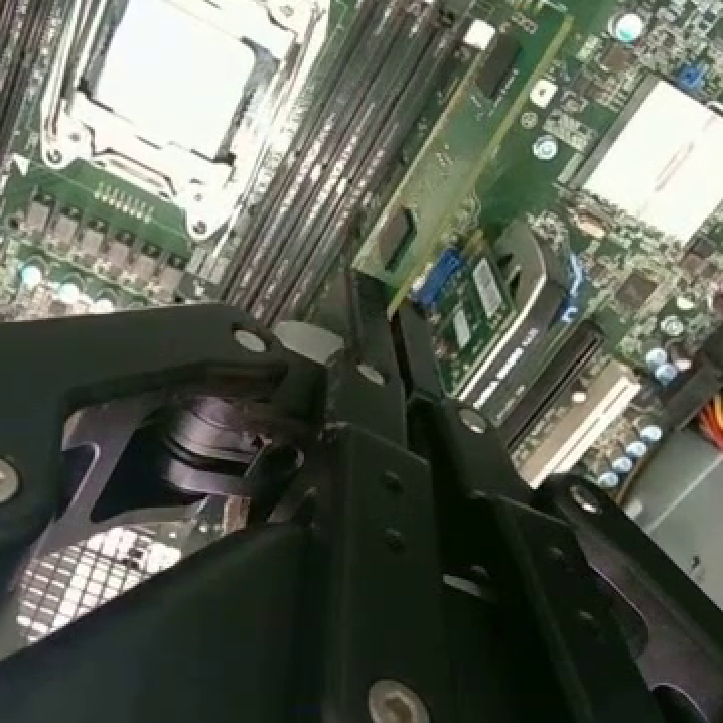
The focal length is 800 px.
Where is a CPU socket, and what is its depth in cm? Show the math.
Location: (188, 49)
Opposite edges: (69, 24), (293, 114)
Apparent span = sqrt((293 - 69)^2 + (114 - 24)^2) = 241 px
Real span ≈ 7.7 cm
Depth = focal length * real span / apparent span = 800 * 7.7 / 241 = 25.6 cm
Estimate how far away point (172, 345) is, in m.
0.10
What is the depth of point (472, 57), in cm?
25.6
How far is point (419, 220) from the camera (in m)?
0.17
